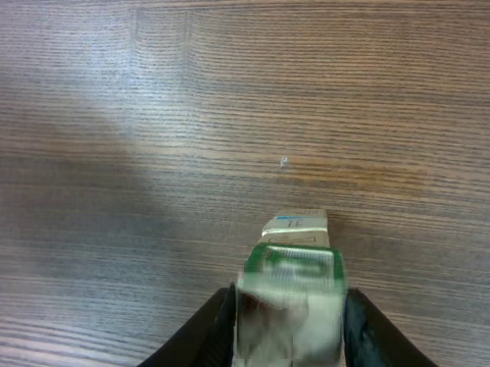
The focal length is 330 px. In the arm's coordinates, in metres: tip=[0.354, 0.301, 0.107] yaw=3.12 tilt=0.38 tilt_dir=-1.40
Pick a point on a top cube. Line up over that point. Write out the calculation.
Top cube: at (291, 280)
Spot straight below the gripper: (289, 304)
Gap right in the image ≈ 0.001 m
Gap up in the image ≈ 0.007 m
Image right, in the arm's axes = (cos(yaw), sin(yaw)) = (cos(3.12), sin(3.12)) = (-1.000, 0.022)
Image up, in the arm's axes = (-sin(yaw), cos(yaw)) = (-0.022, -1.000)
Move = gap right × image right + gap up × image up = 0.001 × (-1.000, 0.022) + 0.007 × (-0.022, -1.000) = (-0.001, -0.007) m
New position = tip + move = (0.354, 0.301) + (-0.001, -0.007) = (0.353, 0.294) m
Distance to move = √((-0.001)² + (-0.007)²) = 0.007 m
Lined up already (within 0.02 m)? 0.007 < 0.02, so yes
